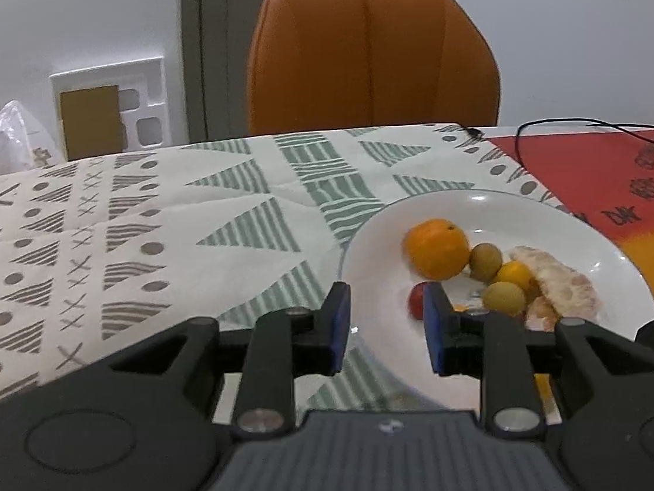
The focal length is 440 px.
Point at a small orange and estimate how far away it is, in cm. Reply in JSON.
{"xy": [434, 246], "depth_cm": 28.8}
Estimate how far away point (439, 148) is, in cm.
48.7
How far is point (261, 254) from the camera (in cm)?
30.5
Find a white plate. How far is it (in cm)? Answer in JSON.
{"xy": [375, 267], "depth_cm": 27.9}
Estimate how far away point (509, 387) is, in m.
0.07
